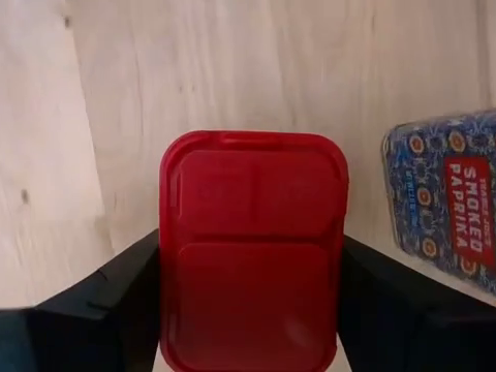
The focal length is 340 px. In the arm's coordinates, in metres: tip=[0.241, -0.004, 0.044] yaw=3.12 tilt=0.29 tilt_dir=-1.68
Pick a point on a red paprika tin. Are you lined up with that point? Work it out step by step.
Red paprika tin: pixel (250, 248)
Spot straight below the gripper: (245, 247)
Offset right in the image ~ -0.002 m
Offset up in the image ~ 0.006 m
Image right, in the arm's axes = (cos(yaw), sin(yaw)) = (cos(3.12), sin(3.12)) = (-1.000, 0.022)
Image up, in the arm's axes = (-sin(yaw), cos(yaw)) = (-0.022, -1.000)
Move = offset right * image right + offset up * image up = -0.002 * (-1.000, 0.022) + 0.006 * (-0.022, -1.000) = (0.002, -0.006) m
Target = tip + move = (0.241, -0.004) + (0.002, -0.006) = (0.243, -0.010) m
Distance to move = sqrt(0.002**2 + (-0.006)**2) = 0.006 m
Lined up (within 0.02 m)? 0.006 < 0.02, so yes
